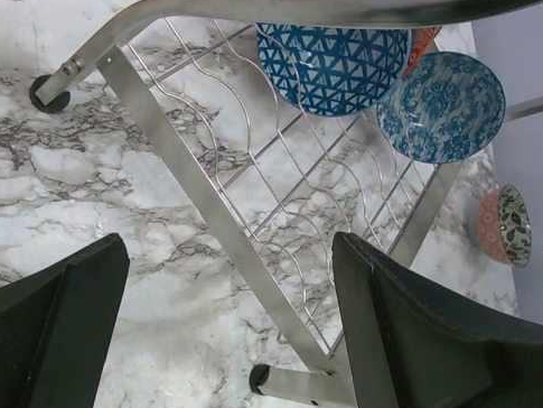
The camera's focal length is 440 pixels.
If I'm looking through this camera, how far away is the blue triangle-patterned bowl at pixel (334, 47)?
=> 33.8cm from the camera.
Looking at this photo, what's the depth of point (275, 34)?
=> That's 35.0cm.
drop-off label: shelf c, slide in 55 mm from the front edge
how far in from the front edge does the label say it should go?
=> 55 mm
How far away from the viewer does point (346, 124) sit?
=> That's 48.5cm.
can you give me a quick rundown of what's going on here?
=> a silver wire dish rack stands on a white and grey marble-look surface. a few patterned bowls are in and around it, mostly toward the upper right.
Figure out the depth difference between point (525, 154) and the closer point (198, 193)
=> Point (525, 154) is farther by 49.6cm.
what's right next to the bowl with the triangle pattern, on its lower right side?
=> a blue and white floral bowl
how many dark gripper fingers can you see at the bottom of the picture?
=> two
